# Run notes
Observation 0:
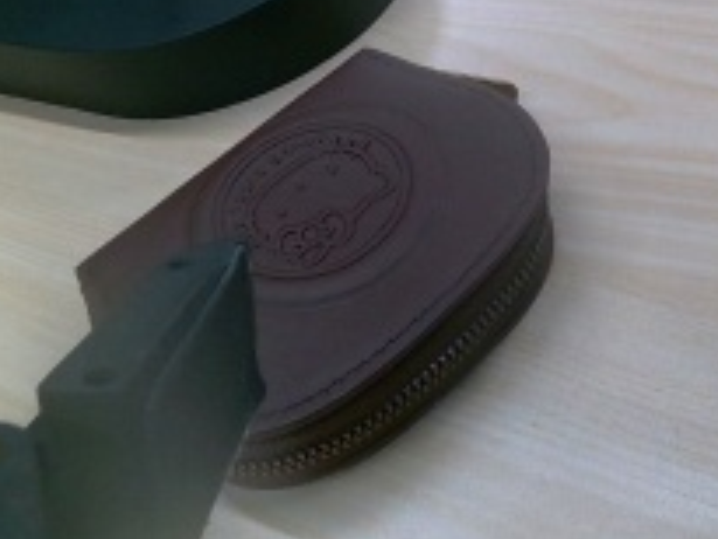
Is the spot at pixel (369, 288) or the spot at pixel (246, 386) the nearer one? The spot at pixel (246, 386).
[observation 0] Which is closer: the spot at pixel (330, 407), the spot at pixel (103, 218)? The spot at pixel (330, 407).
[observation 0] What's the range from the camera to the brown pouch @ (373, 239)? Around 6.5 inches.
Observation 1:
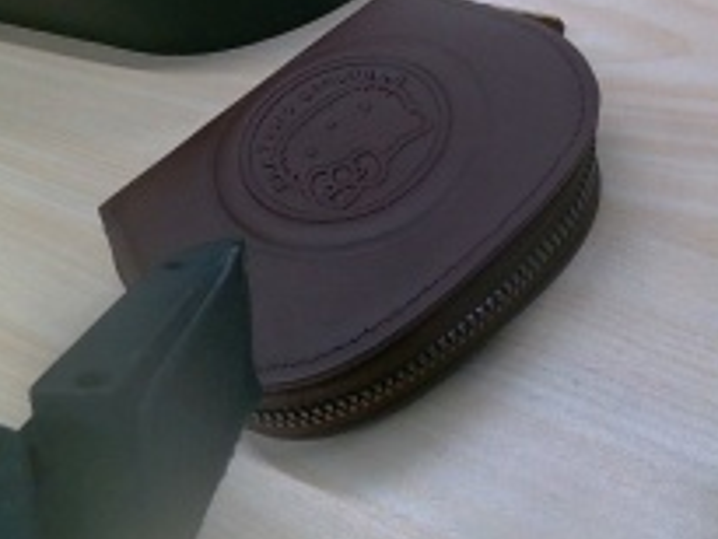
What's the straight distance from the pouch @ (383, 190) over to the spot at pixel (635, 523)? Around 3.1 inches.
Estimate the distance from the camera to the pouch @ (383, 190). Around 6.1 inches.
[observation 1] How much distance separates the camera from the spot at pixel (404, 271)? Around 5.6 inches.
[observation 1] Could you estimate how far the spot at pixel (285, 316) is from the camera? Around 5.7 inches.
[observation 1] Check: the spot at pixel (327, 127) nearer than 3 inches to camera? No.
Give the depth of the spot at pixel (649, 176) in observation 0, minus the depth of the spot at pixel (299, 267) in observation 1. 1.4 inches.
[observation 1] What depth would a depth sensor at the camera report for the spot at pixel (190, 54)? Around 9.8 inches.
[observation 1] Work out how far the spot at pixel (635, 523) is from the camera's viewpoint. Around 5.2 inches.
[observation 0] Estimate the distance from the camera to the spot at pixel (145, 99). Around 10.0 inches.
